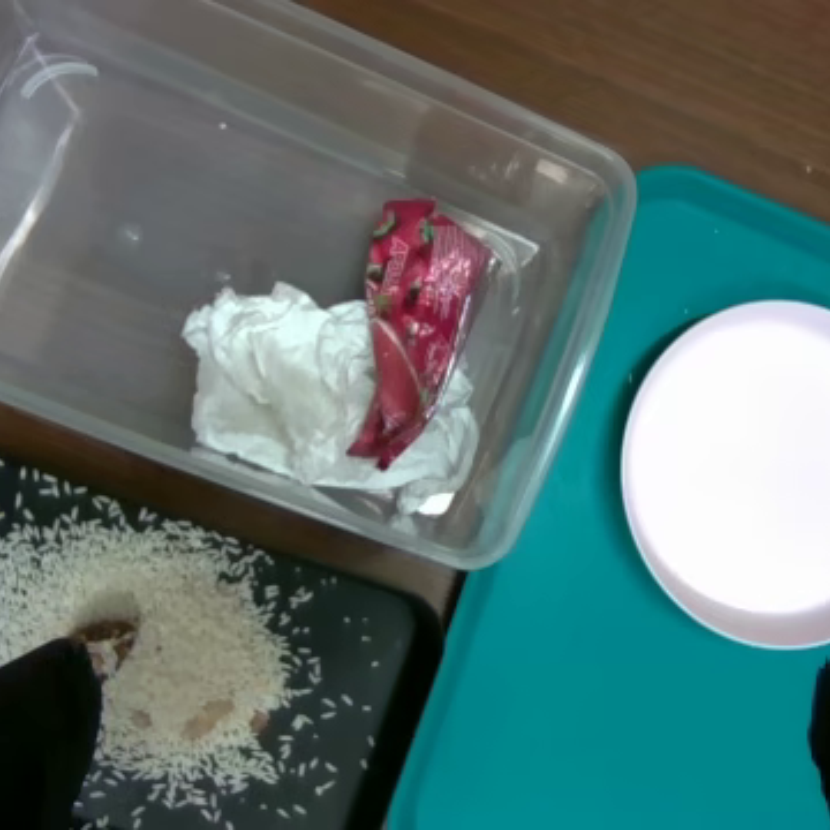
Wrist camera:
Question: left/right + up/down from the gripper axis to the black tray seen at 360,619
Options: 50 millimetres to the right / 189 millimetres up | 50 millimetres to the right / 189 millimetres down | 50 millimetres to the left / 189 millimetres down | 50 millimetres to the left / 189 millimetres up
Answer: 50 millimetres to the left / 189 millimetres down

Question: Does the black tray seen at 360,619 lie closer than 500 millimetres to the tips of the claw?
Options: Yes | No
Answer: Yes

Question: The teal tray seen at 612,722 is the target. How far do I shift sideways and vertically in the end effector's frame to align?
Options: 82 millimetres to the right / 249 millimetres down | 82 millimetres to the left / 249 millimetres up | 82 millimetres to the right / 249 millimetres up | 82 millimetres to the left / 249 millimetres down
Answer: 82 millimetres to the right / 249 millimetres down

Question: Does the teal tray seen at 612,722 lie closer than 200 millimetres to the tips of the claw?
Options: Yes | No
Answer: No

